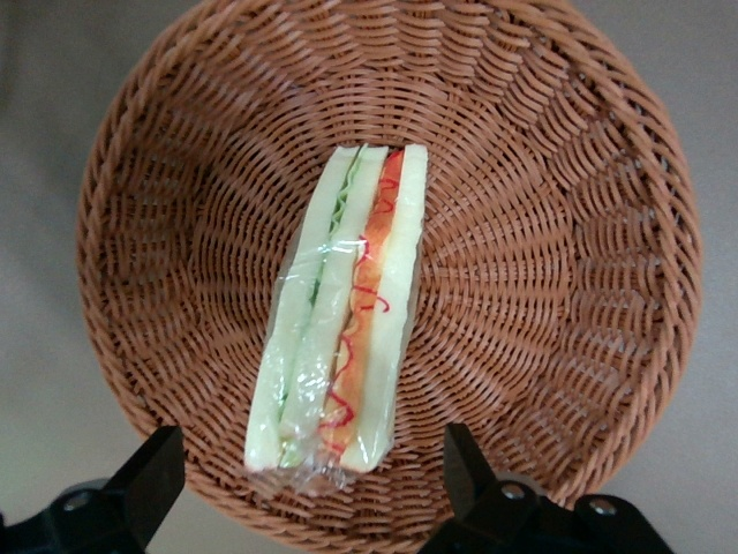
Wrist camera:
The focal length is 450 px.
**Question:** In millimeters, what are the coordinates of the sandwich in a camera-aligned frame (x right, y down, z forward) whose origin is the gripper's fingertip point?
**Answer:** 0, -41, 7

